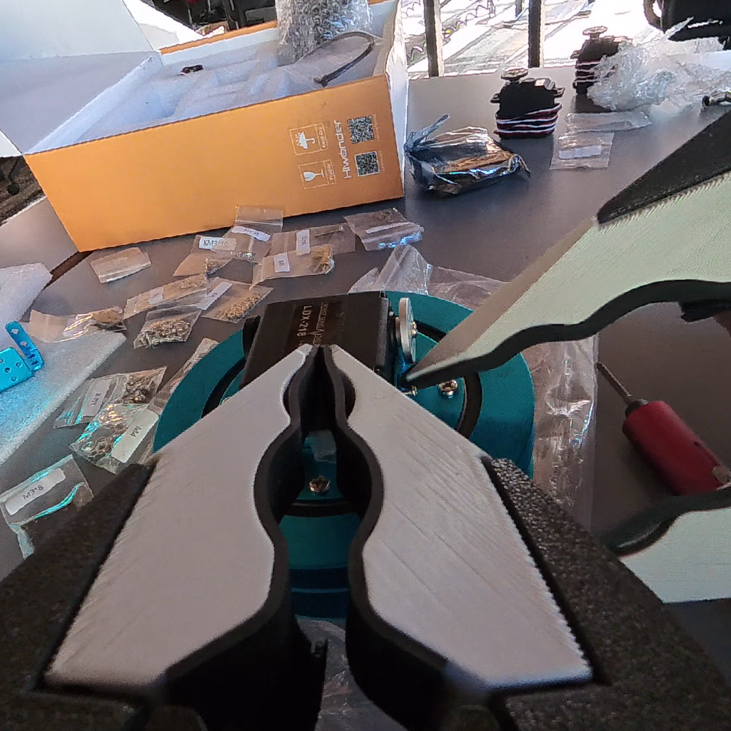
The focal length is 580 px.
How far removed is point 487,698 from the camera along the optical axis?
0.061 m

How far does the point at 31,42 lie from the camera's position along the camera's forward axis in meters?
0.692

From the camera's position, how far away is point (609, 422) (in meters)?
0.252

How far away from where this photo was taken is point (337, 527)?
0.475 feet

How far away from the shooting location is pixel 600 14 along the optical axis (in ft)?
12.061

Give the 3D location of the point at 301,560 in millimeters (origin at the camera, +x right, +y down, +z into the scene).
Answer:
(-17, 50, 140)

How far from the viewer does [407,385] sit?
6.71 inches

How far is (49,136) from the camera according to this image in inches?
18.90

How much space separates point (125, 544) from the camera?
0.076 metres

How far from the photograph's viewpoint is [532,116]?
1.633 feet

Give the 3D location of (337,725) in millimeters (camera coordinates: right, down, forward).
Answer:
(-10, 116, 173)
